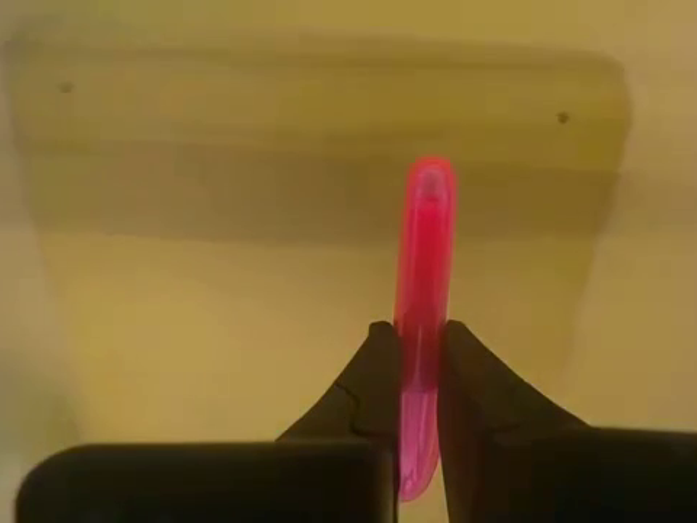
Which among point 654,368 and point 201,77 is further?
point 654,368

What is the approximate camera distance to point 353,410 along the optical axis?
0.214ft

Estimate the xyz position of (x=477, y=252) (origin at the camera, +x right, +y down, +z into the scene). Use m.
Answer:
(0.038, -0.003, 0.137)

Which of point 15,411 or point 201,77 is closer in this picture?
point 201,77

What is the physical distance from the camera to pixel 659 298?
13.7 centimetres

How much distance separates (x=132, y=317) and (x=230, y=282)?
3.6cm

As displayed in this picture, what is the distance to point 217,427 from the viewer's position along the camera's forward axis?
0.170 m

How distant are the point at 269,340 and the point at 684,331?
13.1 centimetres

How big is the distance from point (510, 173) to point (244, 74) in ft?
0.249

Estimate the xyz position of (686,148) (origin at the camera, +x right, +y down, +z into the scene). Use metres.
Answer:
(0.090, -0.030, 0.121)

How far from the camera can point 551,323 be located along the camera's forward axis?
143 millimetres

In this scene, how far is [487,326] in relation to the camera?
14.5 cm

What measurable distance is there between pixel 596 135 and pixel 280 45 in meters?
0.086

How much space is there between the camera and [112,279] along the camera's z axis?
15.0 cm

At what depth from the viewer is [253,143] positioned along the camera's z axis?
5.15 inches

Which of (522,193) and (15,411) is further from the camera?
(15,411)

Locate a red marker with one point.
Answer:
(423,307)

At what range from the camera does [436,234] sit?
0.431ft
